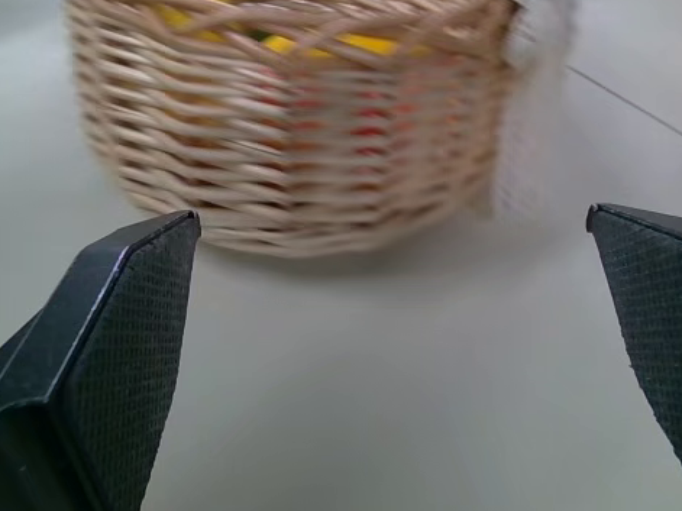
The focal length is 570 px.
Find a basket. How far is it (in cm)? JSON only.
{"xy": [358, 132], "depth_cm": 18.3}
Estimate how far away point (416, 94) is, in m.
0.178
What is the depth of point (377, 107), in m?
0.174
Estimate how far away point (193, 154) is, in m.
0.191
